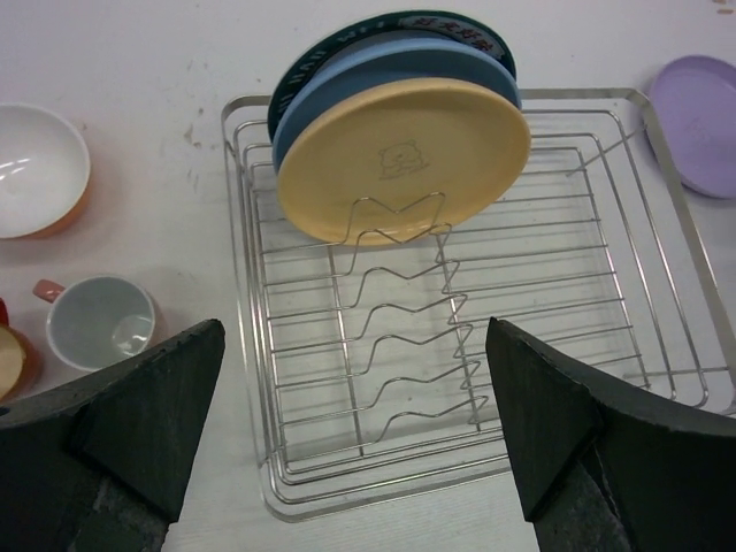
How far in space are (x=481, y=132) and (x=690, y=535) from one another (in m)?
0.31

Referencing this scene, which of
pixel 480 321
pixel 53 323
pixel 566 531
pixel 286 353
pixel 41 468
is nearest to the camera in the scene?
pixel 41 468

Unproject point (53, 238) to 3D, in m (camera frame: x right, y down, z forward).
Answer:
(-0.284, -0.036, 0.391)

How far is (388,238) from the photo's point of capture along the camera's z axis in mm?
429

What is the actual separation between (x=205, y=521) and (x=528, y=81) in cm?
58.3

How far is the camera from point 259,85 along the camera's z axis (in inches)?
18.54

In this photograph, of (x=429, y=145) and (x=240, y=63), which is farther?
(x=240, y=63)

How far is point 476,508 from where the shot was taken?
409 mm

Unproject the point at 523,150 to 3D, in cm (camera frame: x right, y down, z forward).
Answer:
(11.5, -10.0, 34.5)

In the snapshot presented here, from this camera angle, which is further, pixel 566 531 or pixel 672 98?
pixel 672 98

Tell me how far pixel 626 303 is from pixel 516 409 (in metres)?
0.45

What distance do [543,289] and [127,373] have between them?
0.45 meters

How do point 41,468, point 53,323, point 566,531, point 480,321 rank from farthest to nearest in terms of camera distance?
1. point 480,321
2. point 53,323
3. point 566,531
4. point 41,468

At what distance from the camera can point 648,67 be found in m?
0.60

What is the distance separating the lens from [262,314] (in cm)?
41.2

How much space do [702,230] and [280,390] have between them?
1.760ft

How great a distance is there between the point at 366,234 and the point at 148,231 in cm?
20.0

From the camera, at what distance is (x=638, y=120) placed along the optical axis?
0.57 metres

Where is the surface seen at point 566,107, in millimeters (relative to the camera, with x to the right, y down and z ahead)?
(237, -214, 552)

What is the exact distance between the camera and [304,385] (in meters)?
0.40

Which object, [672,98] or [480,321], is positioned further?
[672,98]

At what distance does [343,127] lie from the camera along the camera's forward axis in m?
0.31

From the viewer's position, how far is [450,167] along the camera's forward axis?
37.1cm
